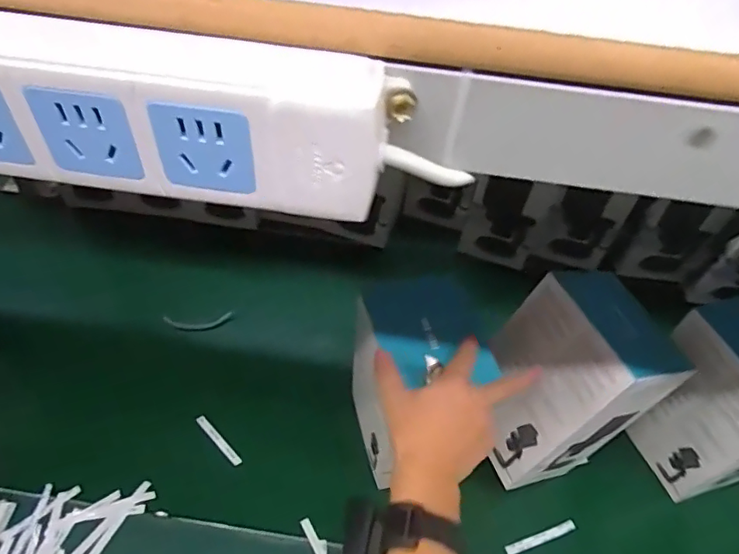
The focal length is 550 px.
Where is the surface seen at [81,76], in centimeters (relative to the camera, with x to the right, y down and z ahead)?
(-9.2, -6.4, 17.5)

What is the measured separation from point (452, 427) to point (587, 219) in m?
0.55

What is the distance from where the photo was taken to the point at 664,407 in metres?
0.69

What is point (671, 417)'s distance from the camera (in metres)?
0.68

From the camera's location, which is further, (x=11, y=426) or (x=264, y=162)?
(x=11, y=426)

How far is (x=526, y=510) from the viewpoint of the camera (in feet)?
3.01

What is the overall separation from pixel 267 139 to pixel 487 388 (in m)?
0.37

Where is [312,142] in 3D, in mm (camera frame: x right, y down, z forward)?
(-19, -44, 181)

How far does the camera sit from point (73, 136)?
0.636ft

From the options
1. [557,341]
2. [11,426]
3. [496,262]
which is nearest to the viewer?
[557,341]

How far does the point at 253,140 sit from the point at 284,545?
22.80 inches

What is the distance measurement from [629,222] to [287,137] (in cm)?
81.6

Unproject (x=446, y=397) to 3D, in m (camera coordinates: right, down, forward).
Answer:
(0.066, 0.104, 0.467)

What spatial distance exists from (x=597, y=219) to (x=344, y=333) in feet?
1.43

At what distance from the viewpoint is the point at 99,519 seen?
63.1 cm

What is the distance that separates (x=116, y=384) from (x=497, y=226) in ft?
2.19

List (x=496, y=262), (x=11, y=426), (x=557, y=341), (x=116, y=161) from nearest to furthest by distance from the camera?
(x=116, y=161) → (x=557, y=341) → (x=11, y=426) → (x=496, y=262)

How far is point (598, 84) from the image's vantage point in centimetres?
19.1

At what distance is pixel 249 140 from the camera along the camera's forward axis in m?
0.18

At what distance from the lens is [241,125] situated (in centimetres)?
18.1

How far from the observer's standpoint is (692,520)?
2.770 feet

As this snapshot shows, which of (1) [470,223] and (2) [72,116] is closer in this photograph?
(2) [72,116]

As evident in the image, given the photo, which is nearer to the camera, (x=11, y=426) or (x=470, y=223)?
(x=11, y=426)
